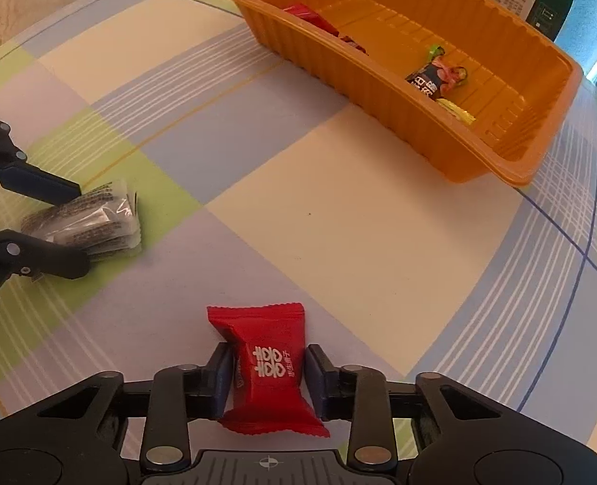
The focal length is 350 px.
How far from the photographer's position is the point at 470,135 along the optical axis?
165 mm

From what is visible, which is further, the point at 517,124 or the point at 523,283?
the point at 517,124

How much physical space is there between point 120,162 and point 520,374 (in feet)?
0.94

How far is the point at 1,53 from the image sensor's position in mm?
278

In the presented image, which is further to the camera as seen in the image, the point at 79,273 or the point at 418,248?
the point at 418,248

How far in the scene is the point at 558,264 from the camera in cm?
20.9

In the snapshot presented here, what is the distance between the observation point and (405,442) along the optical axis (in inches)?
5.65

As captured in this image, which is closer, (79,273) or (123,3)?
(79,273)

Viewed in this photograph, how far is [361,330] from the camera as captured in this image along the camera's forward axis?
17.7 cm

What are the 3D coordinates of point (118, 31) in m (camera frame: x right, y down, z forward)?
(-0.180, -0.224, 0.288)

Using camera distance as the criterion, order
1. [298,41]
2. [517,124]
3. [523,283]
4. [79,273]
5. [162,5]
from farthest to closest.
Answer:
[162,5]
[517,124]
[298,41]
[523,283]
[79,273]

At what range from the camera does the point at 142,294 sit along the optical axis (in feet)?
0.57

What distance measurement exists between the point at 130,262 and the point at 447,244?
7.30 inches

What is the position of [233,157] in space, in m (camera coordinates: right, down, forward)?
(-0.040, -0.054, 0.219)

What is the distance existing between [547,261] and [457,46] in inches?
8.95

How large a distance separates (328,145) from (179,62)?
0.15 metres

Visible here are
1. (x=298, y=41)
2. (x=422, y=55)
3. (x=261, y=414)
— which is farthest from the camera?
(x=422, y=55)

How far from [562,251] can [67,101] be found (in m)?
0.41

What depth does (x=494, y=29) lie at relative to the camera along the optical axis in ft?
0.84

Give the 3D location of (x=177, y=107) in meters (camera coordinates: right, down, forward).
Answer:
(-0.086, -0.100, 0.237)

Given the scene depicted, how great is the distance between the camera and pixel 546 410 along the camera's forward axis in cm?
16.2

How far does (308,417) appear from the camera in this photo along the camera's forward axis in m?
0.12

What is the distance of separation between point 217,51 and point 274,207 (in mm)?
169
